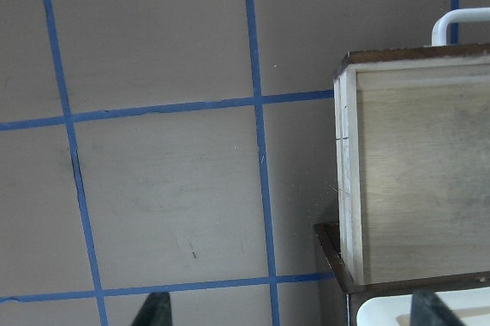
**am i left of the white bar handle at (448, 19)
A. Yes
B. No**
A. Yes

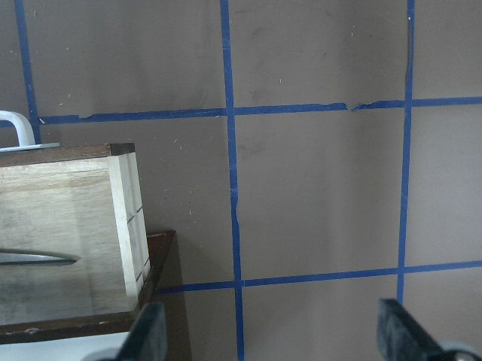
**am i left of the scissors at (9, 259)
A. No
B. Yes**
A. No

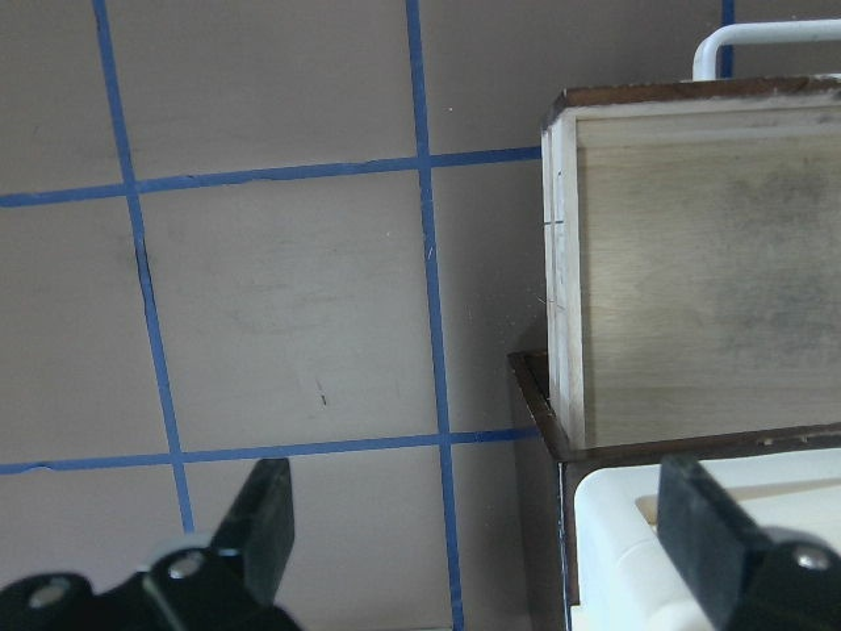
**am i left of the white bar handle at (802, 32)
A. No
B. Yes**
B. Yes

